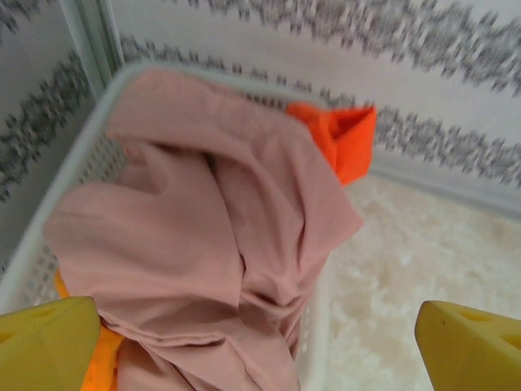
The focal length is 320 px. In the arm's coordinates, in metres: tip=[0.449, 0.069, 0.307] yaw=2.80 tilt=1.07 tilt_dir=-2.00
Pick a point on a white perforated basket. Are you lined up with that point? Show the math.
White perforated basket: pixel (81, 155)
Spot straight below the gripper: (224, 364)
Gap right in the image ≈ -0.149 m
Gap up in the image ≈ 0.187 m
Image right, in the arm's axes = (cos(yaw), sin(yaw)) = (cos(2.80), sin(2.80)) = (-0.942, 0.335)
Image up, in the arm's axes = (-sin(yaw), cos(yaw)) = (-0.335, -0.942)
Move = gap right × image right + gap up × image up = -0.149 × (-0.942, 0.335) + 0.187 × (-0.335, -0.942) = (0.078, -0.226) m
New position = tip + move = (0.449, 0.069) + (0.078, -0.226) = (0.527, -0.157) m
Length of the move = √(0.078² + (-0.226)²) = 0.239 m
Lined up (within 0.02 m)? 0.239 ≥ 0.02, so no
